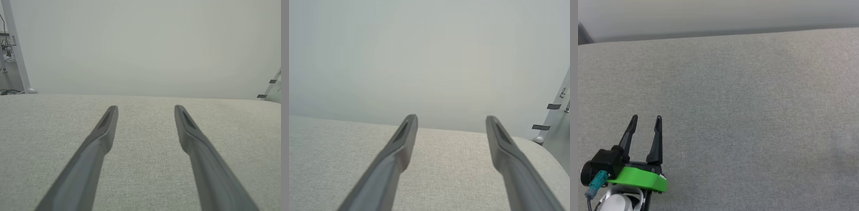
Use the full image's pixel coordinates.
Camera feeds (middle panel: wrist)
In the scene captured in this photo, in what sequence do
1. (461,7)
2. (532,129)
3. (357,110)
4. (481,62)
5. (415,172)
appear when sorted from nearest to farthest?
(415,172), (461,7), (481,62), (532,129), (357,110)

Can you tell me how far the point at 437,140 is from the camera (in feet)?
1.347

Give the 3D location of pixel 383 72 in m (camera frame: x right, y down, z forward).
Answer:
(-0.154, -0.111, 0.595)

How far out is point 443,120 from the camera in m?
0.653

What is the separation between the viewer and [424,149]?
377 mm

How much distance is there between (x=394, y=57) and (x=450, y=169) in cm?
39.4

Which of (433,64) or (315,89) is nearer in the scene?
(433,64)

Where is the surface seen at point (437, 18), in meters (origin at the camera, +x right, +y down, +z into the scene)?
(0.022, -0.249, 0.486)

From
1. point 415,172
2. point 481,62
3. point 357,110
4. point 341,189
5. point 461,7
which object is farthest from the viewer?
point 357,110

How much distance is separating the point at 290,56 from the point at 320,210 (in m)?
0.585

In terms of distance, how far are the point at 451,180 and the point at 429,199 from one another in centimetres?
5.3

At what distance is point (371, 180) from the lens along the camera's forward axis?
6.9cm

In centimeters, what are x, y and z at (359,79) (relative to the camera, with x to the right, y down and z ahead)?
(-24.4, -9.1, 62.4)

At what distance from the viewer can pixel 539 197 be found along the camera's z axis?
57mm

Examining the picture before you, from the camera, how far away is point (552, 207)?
5.3cm

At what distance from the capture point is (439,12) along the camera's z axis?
0.478m

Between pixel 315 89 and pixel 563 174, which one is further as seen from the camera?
pixel 315 89

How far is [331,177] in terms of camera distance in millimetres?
300

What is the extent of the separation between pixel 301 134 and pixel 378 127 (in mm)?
162

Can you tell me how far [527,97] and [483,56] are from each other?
21.5 cm

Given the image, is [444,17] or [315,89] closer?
[444,17]

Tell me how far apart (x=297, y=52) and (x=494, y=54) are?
65.5 centimetres

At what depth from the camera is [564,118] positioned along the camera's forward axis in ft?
4.509
